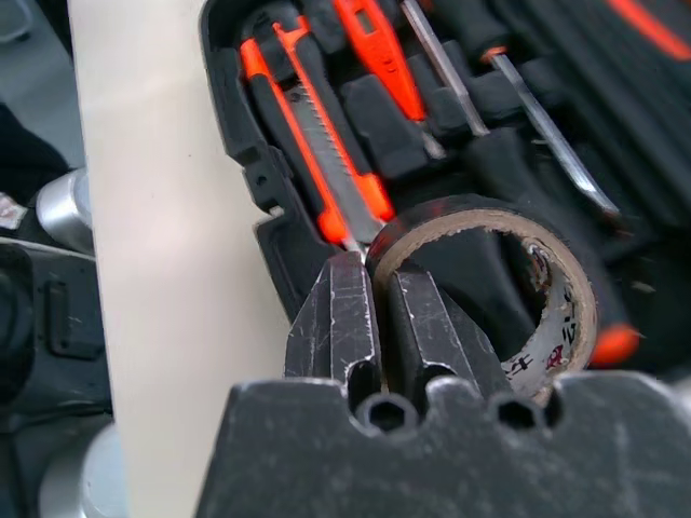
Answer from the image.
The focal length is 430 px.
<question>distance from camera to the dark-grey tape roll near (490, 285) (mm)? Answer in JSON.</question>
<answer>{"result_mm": 139}</answer>
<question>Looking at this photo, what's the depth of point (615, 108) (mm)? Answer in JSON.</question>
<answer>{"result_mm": 155}</answer>
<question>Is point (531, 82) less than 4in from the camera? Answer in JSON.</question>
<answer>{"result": false}</answer>
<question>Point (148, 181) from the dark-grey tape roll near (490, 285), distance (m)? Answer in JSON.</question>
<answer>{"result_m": 0.173}</answer>
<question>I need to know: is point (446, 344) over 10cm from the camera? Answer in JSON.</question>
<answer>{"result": false}</answer>
